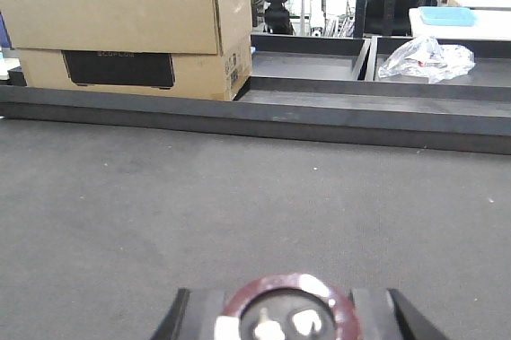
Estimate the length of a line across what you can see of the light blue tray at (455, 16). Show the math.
Real size ≈ 25.3 cm
Opposite edges: (420, 15), (475, 17)
Apparent size = √((475 - 420)² + (17 - 15)²) = 55 px
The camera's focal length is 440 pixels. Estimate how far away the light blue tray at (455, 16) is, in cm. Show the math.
Distance = focal length · real size / apparent size = 440 · 25.3 / 55 = 202.4 cm
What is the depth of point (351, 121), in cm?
88.3
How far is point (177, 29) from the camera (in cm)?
85.2
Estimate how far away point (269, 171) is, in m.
0.839
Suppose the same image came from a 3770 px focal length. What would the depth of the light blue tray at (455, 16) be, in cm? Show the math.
Distance = focal length · real size / apparent size = 3770 · 25.3 / 55 = 1734.2 cm
